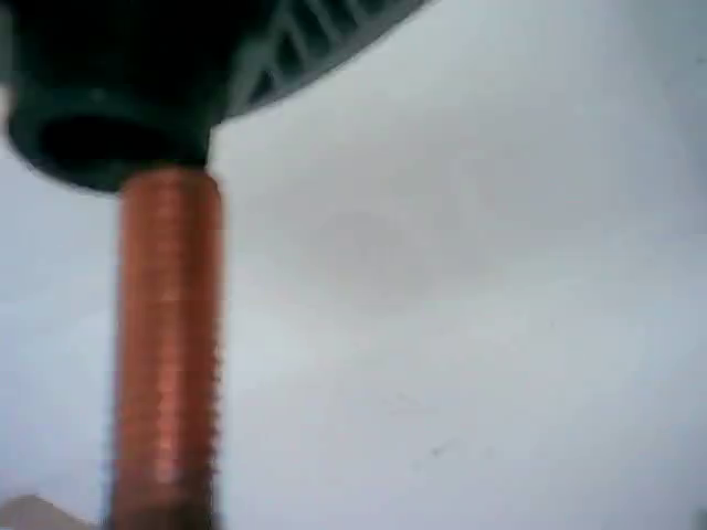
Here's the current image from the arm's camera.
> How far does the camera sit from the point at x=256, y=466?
23.3cm.
